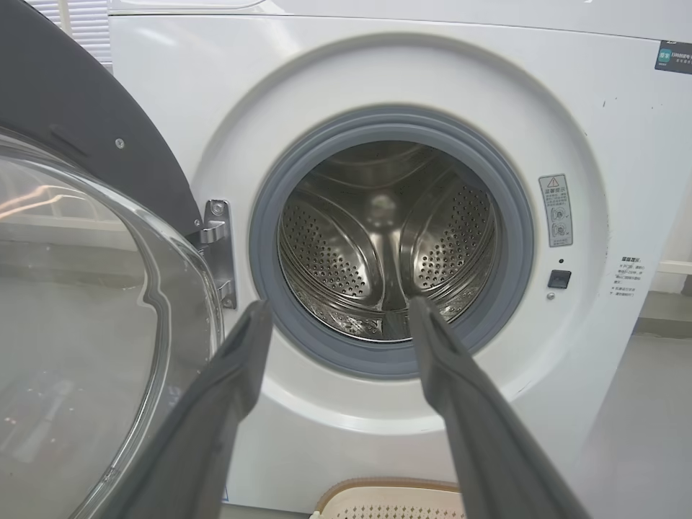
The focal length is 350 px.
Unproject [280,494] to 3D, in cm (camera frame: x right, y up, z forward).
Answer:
(-10.7, -38.9, 55.4)

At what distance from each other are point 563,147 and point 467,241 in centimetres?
40.8

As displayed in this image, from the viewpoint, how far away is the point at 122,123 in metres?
0.275

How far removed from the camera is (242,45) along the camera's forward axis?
35.5 centimetres

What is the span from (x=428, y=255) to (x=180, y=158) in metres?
0.553

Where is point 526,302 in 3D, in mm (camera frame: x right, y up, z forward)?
(225, -54, 436)

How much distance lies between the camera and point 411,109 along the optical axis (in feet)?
1.239

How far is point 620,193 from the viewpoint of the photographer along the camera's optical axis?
1.210ft

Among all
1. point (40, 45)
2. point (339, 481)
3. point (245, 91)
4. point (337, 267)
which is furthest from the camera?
point (337, 267)

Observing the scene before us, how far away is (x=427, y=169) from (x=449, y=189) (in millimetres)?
63

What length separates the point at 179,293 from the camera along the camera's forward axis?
0.300 m

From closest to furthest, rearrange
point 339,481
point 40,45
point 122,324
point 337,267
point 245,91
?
point 40,45 → point 122,324 → point 245,91 → point 339,481 → point 337,267

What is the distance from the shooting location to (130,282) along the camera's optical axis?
0.284 metres

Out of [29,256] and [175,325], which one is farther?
[175,325]

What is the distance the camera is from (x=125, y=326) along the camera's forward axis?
28.5 centimetres

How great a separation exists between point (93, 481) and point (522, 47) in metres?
0.547

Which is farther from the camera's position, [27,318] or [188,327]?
[188,327]

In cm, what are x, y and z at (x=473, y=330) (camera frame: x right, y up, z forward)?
(16.6, -9.3, 45.2)

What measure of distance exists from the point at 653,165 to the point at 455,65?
0.228m

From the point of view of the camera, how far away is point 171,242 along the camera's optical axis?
0.851 feet

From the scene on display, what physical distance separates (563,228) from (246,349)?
0.425 metres

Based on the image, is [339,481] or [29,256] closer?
[29,256]

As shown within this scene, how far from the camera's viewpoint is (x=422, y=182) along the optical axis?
72.9 cm
